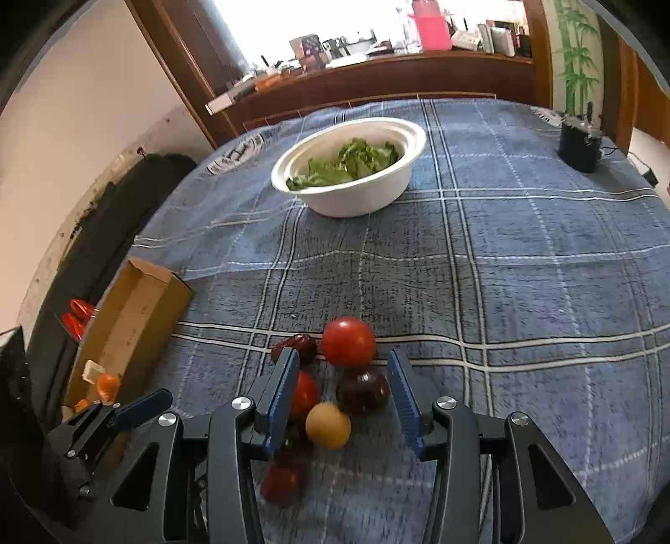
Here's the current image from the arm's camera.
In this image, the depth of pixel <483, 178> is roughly 21.5 centimeters.
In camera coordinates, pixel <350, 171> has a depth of 21.1 centimeters.
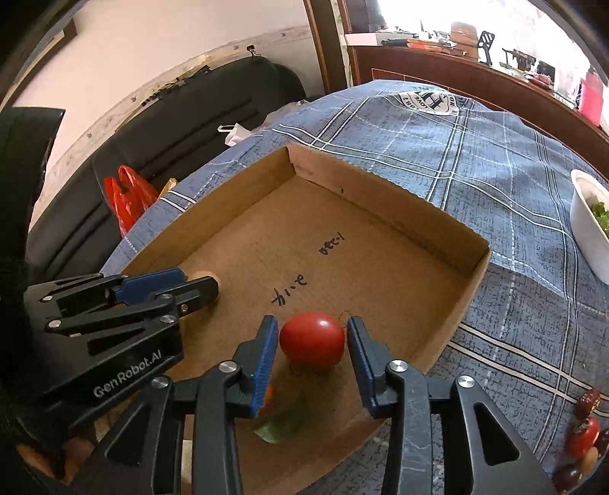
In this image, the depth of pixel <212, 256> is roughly 19.5 centimeters.
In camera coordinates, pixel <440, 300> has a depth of 13.4 centimeters.
